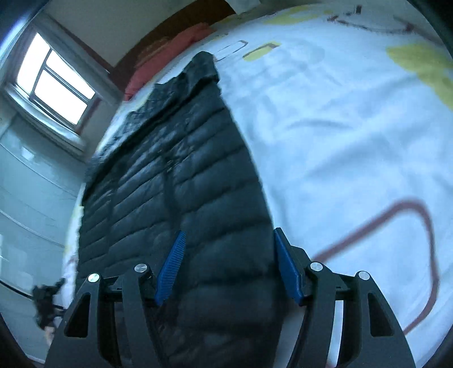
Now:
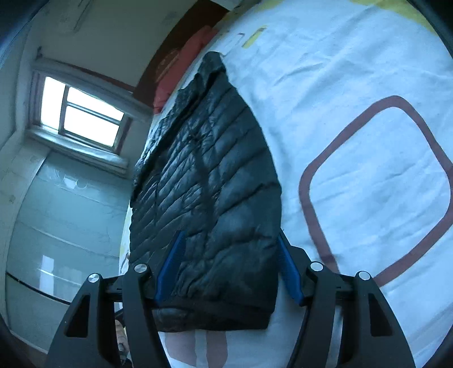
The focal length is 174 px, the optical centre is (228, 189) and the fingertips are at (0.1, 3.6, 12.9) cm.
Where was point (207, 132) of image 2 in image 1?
[183, 155]
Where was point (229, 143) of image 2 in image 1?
[213, 186]
